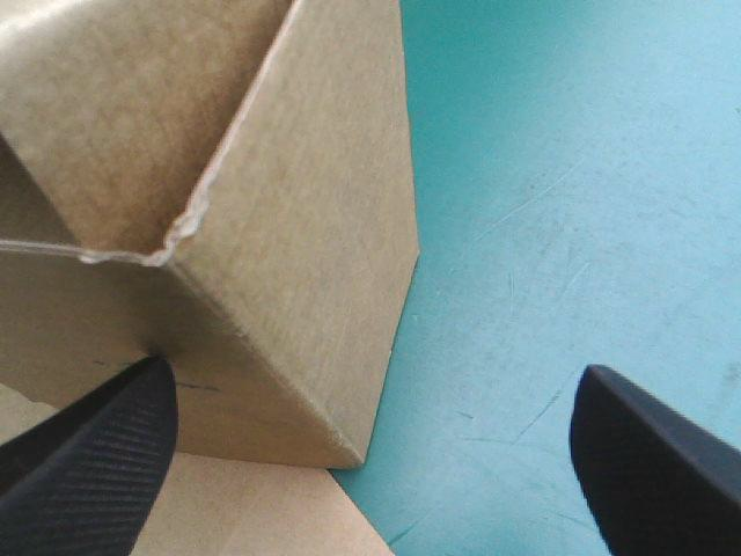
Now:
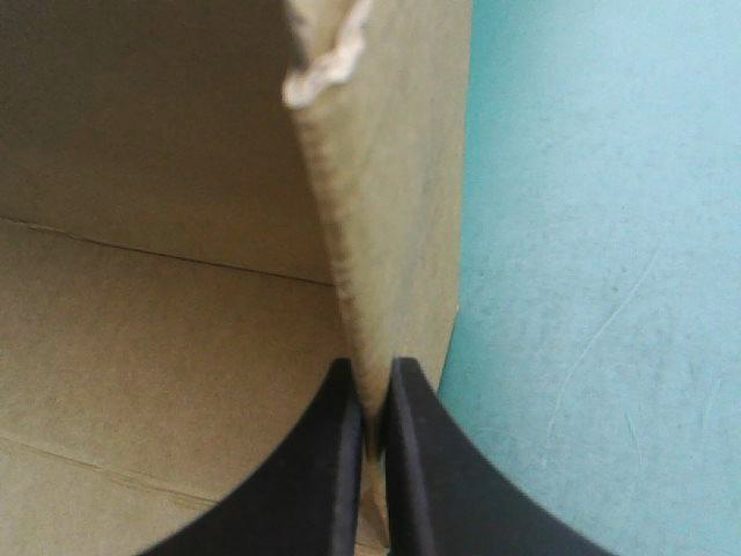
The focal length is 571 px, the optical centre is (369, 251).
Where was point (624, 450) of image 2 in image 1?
[501, 296]
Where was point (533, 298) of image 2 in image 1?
[467, 181]
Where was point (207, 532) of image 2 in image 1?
on the gripper
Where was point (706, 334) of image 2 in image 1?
[590, 230]
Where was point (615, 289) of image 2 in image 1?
[532, 186]
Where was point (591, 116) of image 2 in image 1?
[557, 57]
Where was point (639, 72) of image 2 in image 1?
[607, 31]
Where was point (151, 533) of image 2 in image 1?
hidden
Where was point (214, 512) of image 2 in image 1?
on the gripper
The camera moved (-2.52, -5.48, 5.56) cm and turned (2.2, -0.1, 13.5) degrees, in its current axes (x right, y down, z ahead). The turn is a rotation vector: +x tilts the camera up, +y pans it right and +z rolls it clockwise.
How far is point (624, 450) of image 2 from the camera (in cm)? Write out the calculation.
In image 1: (501, 296)
Lens distortion: small
Corrected for the turn = (501, 296) rotated by (-2.2, 0.1, -13.5) degrees = (512, 286)
Disparity in y = 286 − 450 = -164 px
Pixels from centre = 286 − 251 = 35 px
Depth = (focal length × move down − pixels from centre × move ahead) ÷ disparity = (571 × (-5.48) − 35 × 5.56) ÷ (-164) = (-3129.08 − 194.6) ÷ (-164) = -3323.68 ÷ (-164) = 20.3 cm
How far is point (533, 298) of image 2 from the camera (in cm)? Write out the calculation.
In image 1: (467, 181)
Lens distortion: small
Corrected for the turn = (467, 181) rotated by (-2.2, 0.1, -13.5) degrees = (451, 182)
Disparity in y = 182 − 298 = -116 px
Pixels from centre = 182 − 251 = -69 px
Depth = (focal length × move down − pixels from centre × move ahead) ÷ disparity = (571 × (-5.48) − (-69) × 5.56) ÷ (-116) = (-3129.08 − (-383.64)) ÷ (-116) = -2745.44 ÷ (-116) = 23.7 cm
